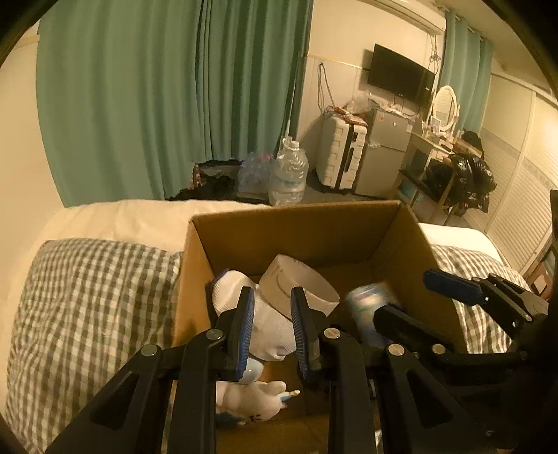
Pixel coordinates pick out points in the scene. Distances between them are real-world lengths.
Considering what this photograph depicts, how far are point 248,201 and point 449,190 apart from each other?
145.2cm

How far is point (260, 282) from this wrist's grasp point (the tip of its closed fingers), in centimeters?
7.2

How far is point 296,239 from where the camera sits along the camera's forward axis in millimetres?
223

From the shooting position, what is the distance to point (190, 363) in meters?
0.059

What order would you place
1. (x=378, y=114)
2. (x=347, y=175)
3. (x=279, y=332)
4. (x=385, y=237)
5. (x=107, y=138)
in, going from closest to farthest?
(x=279, y=332) → (x=385, y=237) → (x=107, y=138) → (x=378, y=114) → (x=347, y=175)

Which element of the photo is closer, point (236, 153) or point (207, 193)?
point (207, 193)

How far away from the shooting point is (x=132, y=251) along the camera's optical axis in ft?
0.957

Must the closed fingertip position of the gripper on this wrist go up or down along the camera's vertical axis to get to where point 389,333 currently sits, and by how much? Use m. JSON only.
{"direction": "down", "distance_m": 0.024}

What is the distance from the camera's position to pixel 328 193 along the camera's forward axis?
1.790m

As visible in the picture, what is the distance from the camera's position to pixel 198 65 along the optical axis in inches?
52.01

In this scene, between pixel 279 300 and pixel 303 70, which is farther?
pixel 303 70

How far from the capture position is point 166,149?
1199mm

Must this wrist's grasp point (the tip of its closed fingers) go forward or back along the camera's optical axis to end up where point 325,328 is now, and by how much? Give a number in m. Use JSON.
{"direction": "back", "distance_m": 0.045}

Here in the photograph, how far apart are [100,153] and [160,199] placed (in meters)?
0.648

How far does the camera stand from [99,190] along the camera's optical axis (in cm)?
65.8

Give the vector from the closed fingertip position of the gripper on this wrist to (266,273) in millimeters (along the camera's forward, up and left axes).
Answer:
(72, 2, 4)

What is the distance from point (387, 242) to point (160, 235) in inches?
15.54

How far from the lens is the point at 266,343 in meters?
0.172

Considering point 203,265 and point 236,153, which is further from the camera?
point 236,153

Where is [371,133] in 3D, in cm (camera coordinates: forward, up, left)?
(143.2, 84.1, -80.3)

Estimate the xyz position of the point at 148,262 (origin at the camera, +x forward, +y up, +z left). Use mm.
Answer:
(279, -33, 179)

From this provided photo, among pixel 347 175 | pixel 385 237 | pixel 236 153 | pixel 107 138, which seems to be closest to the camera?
pixel 385 237

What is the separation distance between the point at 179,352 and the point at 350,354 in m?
0.064

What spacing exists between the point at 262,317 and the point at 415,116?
7.876 feet

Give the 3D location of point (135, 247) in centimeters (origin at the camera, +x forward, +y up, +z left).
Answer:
(30.1, -1.3, 22.2)

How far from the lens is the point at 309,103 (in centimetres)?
165.2

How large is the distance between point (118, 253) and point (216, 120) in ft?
6.219
